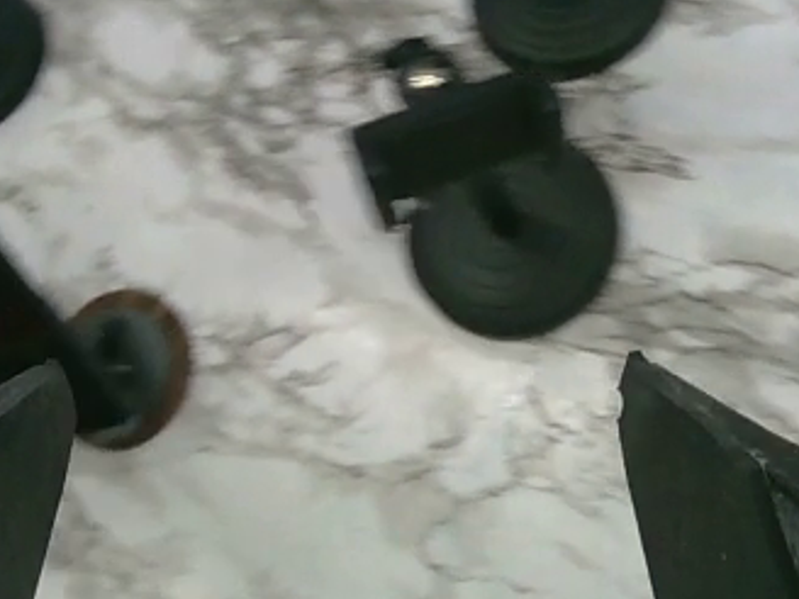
The approach depth from the fingertips to the clamp stand at pixel <512, 227> is about twenty-four centimetres.
The clamp stand at pixel <512, 227> lies to the gripper's right.
